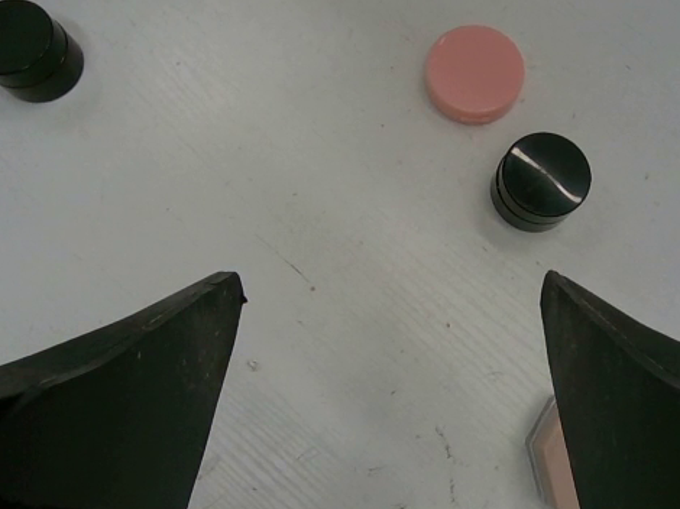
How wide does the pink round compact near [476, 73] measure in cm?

~5.4 cm

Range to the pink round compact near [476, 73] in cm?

~31.2 cm

